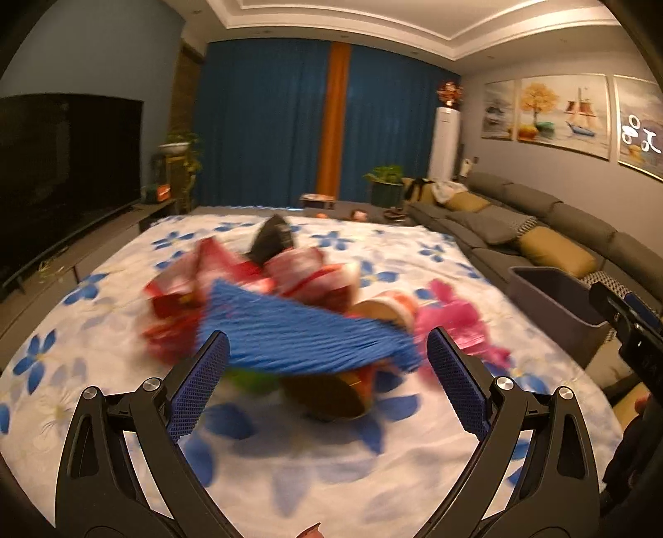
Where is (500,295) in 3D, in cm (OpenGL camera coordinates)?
(32.9, -6.1, -40.0)

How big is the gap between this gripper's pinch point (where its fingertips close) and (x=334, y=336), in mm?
55

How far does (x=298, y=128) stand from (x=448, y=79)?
2380mm

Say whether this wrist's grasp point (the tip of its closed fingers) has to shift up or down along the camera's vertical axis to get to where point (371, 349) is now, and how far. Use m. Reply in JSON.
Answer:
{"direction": "down", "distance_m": 0.028}

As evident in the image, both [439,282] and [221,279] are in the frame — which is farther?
[439,282]

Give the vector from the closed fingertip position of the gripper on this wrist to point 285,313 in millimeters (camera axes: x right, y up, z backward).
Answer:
(-32, -2, -55)

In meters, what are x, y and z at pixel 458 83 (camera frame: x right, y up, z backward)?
(1.957, 2.711, -2.693)

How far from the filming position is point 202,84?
2.443 meters

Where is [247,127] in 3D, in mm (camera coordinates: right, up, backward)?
(-1045, 1766, -2813)

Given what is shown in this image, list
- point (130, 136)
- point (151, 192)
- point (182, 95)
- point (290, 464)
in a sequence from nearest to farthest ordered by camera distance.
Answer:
1. point (290, 464)
2. point (130, 136)
3. point (151, 192)
4. point (182, 95)

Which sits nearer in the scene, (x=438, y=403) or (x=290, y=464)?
(x=290, y=464)

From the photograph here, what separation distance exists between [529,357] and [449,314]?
6.45 inches

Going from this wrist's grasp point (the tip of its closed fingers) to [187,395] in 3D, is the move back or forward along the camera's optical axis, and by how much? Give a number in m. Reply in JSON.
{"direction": "back", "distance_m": 0.066}

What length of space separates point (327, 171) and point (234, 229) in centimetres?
281.6

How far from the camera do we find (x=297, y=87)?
8.723 feet

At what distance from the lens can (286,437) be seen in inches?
6.31

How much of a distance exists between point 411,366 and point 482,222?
2.060 metres

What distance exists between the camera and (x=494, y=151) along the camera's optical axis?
2301mm

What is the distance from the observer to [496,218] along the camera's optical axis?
5.979 feet

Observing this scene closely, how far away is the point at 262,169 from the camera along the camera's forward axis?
10.087ft

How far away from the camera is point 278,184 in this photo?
3.181 meters

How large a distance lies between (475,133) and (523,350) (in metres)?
3.430

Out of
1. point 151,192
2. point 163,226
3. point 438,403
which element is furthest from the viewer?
point 151,192

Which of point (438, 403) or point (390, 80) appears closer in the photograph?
point (438, 403)

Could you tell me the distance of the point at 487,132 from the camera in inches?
93.34

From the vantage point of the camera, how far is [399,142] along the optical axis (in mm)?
3069

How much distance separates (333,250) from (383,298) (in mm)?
278
